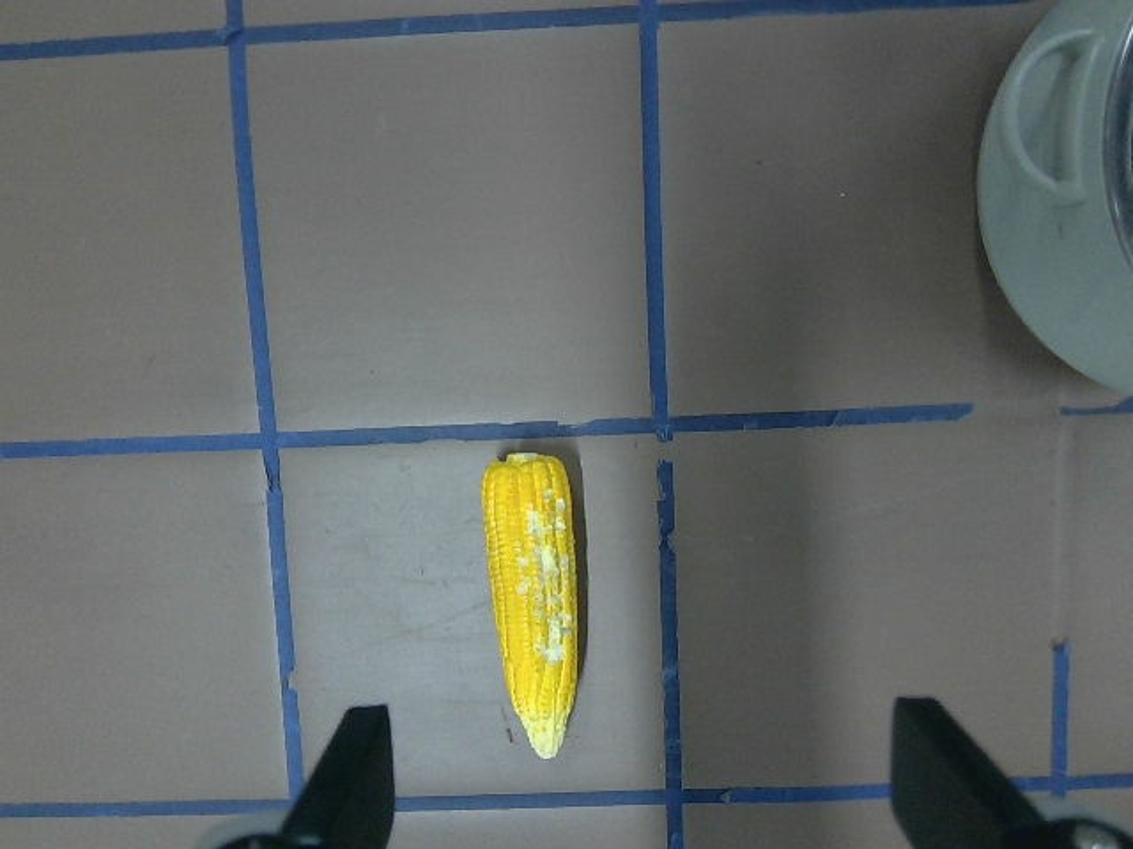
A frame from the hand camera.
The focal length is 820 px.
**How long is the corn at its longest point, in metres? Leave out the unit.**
0.184

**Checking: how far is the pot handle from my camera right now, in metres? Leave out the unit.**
0.355

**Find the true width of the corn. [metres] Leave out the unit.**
0.047

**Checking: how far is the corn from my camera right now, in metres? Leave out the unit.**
0.459

